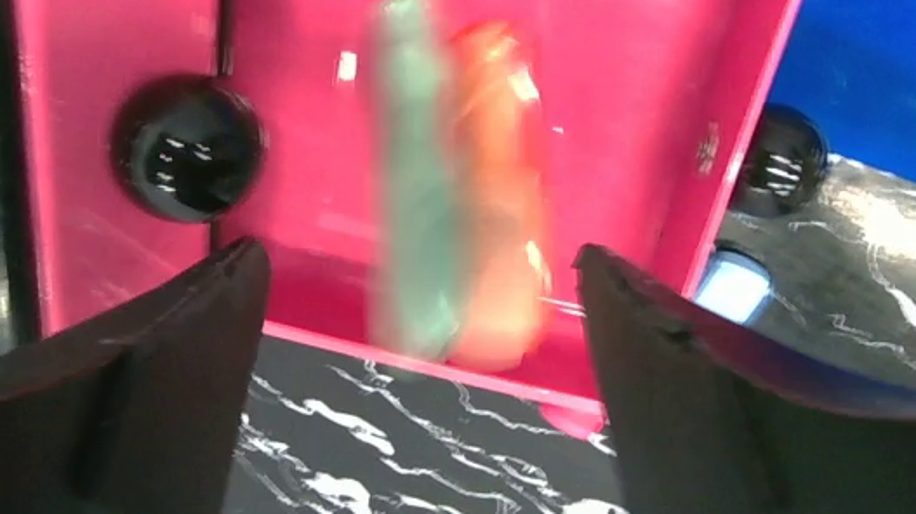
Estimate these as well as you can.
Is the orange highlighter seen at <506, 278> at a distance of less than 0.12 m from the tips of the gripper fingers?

yep

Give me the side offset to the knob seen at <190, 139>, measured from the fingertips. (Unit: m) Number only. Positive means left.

+0.044

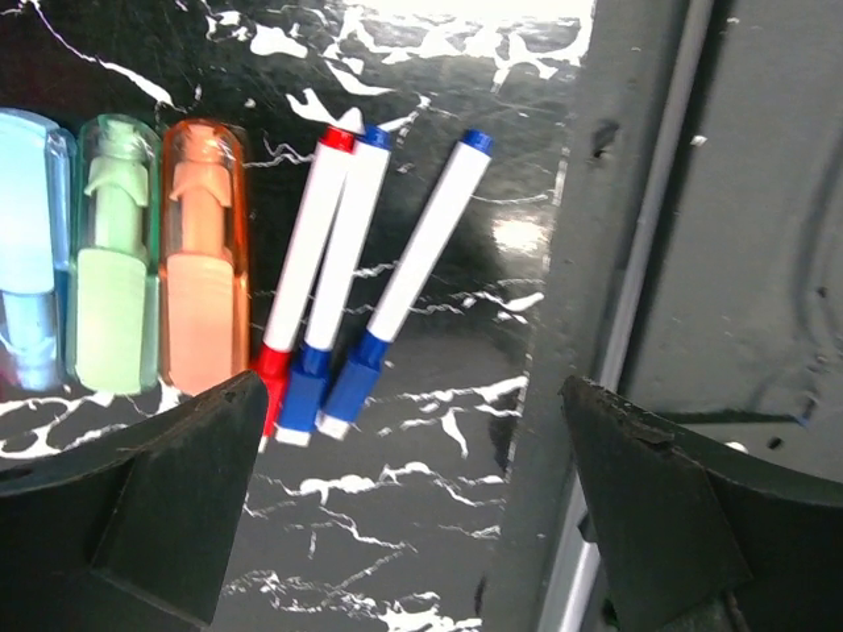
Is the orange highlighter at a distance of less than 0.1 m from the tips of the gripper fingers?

yep

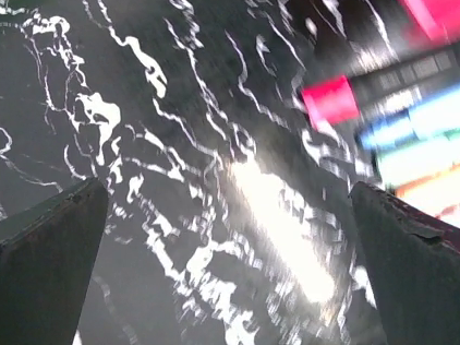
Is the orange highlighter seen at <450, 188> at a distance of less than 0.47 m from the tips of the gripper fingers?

yep

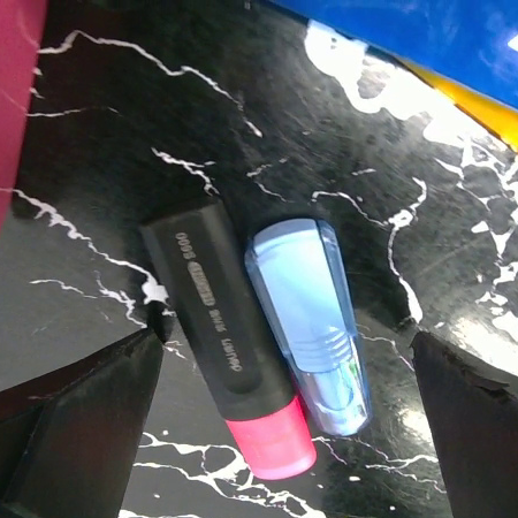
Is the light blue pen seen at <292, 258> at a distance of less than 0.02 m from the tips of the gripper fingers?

nope

